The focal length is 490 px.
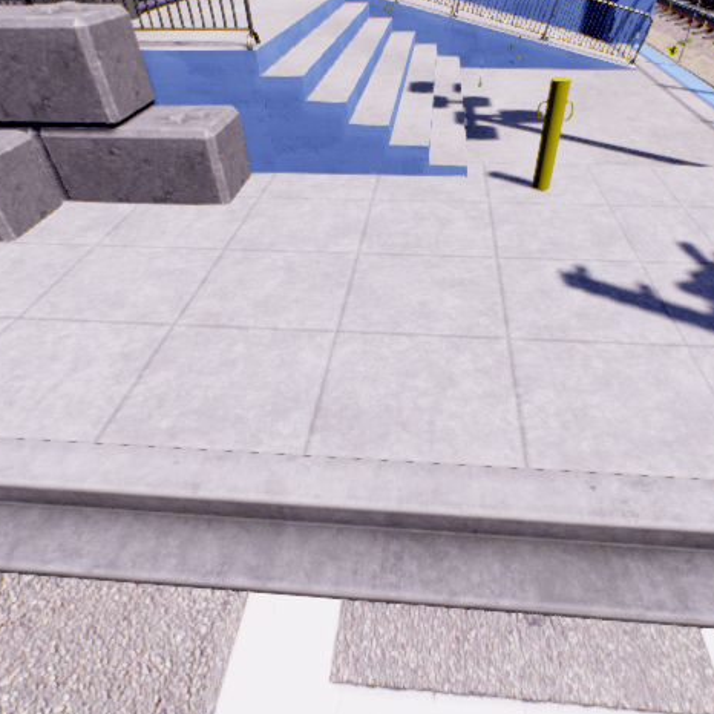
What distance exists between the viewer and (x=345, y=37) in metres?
8.20

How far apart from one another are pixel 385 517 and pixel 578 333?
7.20 ft

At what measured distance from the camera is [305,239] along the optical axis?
5.20 meters

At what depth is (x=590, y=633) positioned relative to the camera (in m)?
2.45

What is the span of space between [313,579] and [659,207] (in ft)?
17.7

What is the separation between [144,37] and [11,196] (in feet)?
9.17

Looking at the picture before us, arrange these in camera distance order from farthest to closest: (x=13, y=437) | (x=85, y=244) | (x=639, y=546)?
(x=85, y=244), (x=13, y=437), (x=639, y=546)

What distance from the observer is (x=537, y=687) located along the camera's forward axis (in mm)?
2304

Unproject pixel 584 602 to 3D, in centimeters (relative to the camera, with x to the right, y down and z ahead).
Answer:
(120, 130, 250)

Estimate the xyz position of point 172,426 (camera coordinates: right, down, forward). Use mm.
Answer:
(-1216, 464, 3371)

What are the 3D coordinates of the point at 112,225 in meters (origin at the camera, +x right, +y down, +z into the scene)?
(-2.68, -1.45, 5.66)

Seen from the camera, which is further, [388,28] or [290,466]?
[388,28]

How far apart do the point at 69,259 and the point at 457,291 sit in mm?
3863

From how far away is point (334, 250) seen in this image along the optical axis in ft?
16.4

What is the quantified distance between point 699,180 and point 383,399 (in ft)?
17.7

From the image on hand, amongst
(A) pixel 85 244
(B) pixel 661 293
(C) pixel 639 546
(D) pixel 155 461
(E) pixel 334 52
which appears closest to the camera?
(C) pixel 639 546

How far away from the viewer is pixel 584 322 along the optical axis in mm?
3908

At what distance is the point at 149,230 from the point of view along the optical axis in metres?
5.53

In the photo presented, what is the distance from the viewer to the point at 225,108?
6002mm

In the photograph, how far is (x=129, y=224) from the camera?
223 inches

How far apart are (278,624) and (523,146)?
7.16m

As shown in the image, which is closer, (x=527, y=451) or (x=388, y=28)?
(x=527, y=451)

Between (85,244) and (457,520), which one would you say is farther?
(85,244)
